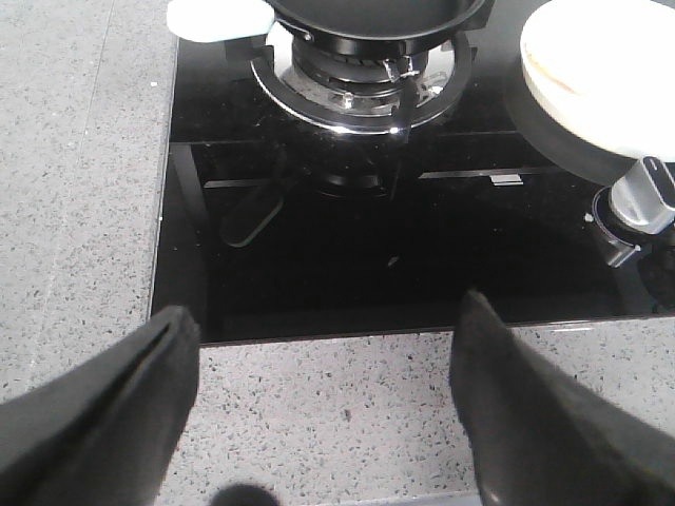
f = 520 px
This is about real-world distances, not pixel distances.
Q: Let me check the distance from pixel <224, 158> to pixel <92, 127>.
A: 10.2 centimeters
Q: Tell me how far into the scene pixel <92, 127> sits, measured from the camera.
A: 37.9 centimeters
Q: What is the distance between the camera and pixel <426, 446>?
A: 27.1 centimeters
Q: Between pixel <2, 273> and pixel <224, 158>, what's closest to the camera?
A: pixel <2, 273>
